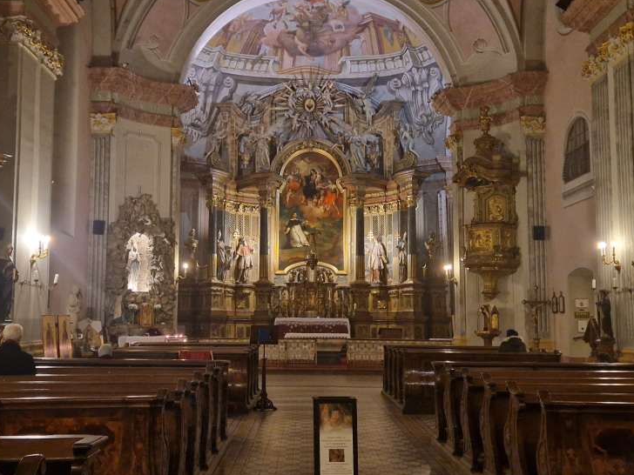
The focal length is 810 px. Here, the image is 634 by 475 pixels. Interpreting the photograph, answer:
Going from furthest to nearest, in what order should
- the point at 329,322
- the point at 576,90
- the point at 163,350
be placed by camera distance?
the point at 329,322, the point at 576,90, the point at 163,350

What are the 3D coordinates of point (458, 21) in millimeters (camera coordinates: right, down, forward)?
(3640, -5565, 20651)

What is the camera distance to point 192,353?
1269cm

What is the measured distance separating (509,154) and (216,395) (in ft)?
41.5

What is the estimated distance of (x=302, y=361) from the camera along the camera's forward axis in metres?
21.3

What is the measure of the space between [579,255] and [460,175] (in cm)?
381

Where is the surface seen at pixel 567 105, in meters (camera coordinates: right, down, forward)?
(5.41, -2.85, 17.31)

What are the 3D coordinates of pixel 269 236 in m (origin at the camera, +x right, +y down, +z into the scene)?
(-1.59, -0.04, 27.26)

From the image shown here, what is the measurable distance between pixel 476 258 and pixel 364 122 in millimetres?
9522

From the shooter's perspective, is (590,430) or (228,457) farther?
(228,457)

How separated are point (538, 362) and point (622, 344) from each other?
10.0ft

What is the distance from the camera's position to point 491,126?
19.9m

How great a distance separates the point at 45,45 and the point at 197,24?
24.0 ft

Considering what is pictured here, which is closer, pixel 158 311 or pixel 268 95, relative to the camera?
pixel 158 311

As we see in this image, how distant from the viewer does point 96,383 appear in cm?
679

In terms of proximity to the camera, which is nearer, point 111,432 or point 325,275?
point 111,432

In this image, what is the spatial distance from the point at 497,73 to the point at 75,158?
1033 centimetres

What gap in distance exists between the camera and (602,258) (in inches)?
545

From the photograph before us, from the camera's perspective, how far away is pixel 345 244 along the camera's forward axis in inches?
1073

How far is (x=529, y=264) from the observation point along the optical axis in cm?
1869

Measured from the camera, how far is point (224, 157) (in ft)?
88.1

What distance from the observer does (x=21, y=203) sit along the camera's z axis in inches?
512

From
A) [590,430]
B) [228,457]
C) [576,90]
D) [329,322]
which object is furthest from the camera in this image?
[329,322]
